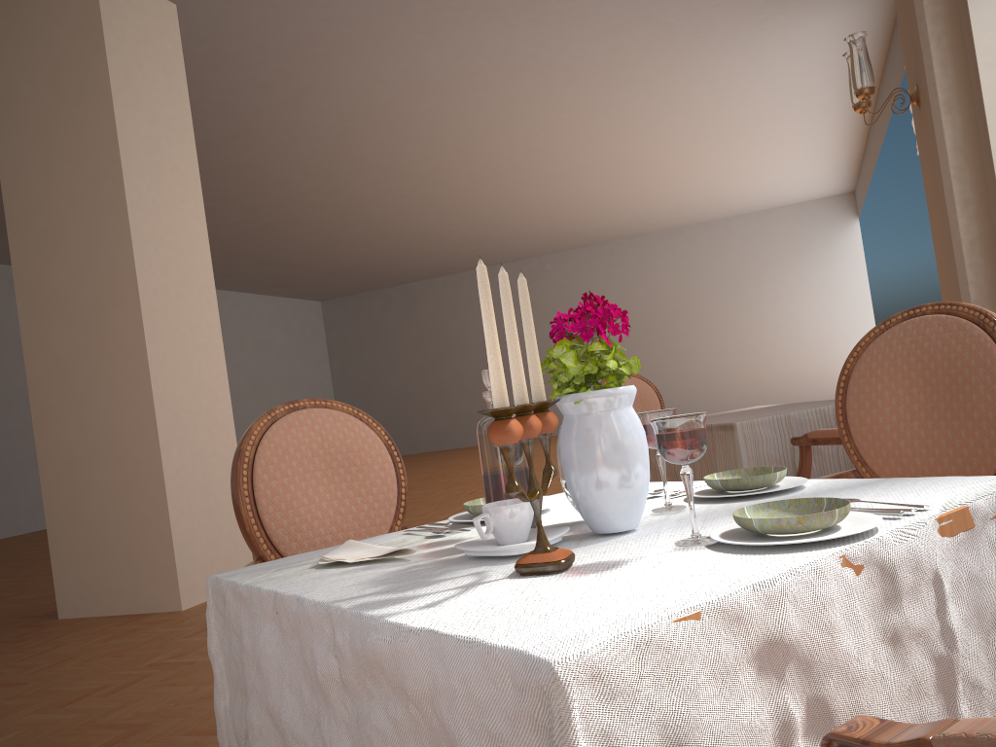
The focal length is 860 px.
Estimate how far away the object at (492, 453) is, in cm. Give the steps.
Edge pixels: (486, 369), (501, 501)
Real size ≈ 17.5 cm
Size in the image = sqrt((501 - 486)^2 + (501 - 369)^2) = 133 px
Distance = focal length * real size / size in the image = 860 * 17.5 / 133 = 113.2 cm
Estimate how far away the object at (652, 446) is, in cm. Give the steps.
Edge pixels: (656, 410), (666, 513)
Real size ≈ 14.0 cm
Size in the image = sqrt((666 - 656)^2 + (513 - 410)^2) = 103 px
Distance = focal length * real size / size in the image = 860 * 14.0 / 103 = 116.9 cm
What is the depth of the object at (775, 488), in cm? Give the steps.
Edge pixels: (694, 491), (805, 483)
Real size ≈ 16.3 cm
Size in the image = sqrt((805 - 694)^2 + (491 - 483)^2) = 111 px
Distance = focal length * real size / size in the image = 860 * 16.3 / 111 = 126.3 cm
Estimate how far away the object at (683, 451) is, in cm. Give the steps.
Edge pixels: (677, 415), (687, 545)
Real size ≈ 13.8 cm
Size in the image = sqrt((687 - 677)^2 + (545 - 415)^2) = 130 px
Distance = focal length * real size / size in the image = 860 * 13.8 / 130 = 91.3 cm
